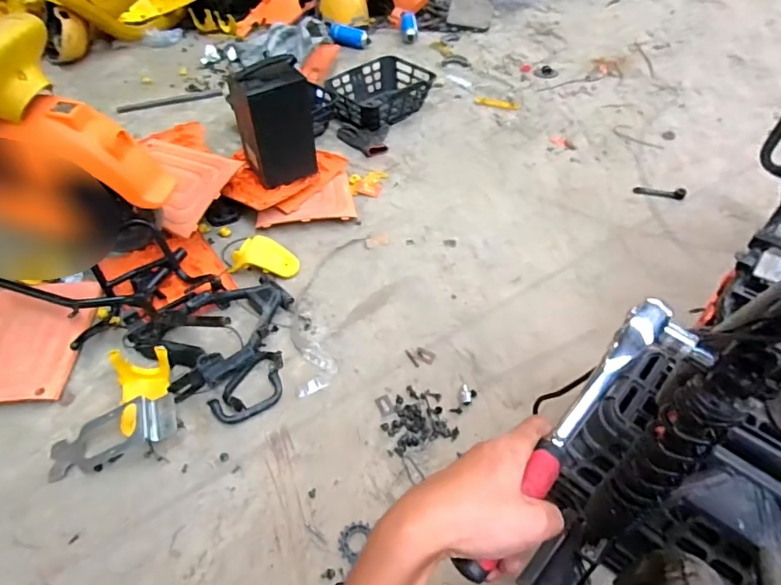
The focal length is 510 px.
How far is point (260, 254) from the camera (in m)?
1.216
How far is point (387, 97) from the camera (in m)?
1.683
